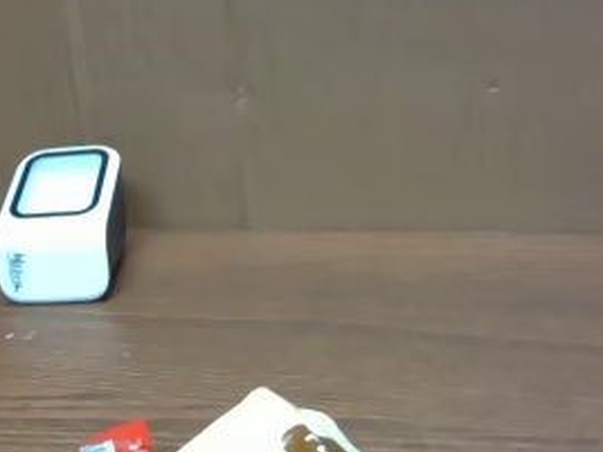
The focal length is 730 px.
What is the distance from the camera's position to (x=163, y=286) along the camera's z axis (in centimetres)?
55.4

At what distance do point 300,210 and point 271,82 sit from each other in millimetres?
112

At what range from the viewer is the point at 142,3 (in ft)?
1.934

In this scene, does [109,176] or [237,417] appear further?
[109,176]

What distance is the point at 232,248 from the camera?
0.616m

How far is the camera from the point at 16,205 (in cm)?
53.9

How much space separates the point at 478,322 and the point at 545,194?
6.14 inches

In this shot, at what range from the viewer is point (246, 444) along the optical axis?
0.296 m

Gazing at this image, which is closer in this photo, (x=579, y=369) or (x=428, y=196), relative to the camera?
(x=579, y=369)

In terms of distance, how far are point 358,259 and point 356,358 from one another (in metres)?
0.138

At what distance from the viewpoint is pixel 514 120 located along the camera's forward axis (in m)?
0.584

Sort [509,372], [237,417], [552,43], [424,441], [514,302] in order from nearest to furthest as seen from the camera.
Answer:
[237,417] < [424,441] < [509,372] < [514,302] < [552,43]

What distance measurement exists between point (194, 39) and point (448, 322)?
0.297 meters

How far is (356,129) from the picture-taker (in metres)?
0.604

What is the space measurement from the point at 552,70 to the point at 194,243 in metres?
0.298

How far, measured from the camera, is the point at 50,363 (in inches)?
18.07

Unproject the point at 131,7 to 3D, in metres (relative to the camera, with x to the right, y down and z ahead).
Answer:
(-0.139, -0.179, 0.592)

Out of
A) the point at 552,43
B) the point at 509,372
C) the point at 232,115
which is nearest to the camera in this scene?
the point at 509,372

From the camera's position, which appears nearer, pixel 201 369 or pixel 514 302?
pixel 201 369

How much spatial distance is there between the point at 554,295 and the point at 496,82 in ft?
0.532

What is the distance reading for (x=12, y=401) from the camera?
419 millimetres

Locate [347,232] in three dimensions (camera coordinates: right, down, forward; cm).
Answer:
(3.6, 0.6, 63.5)

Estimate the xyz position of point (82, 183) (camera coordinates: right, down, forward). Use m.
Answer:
(-0.171, -0.034, 0.554)
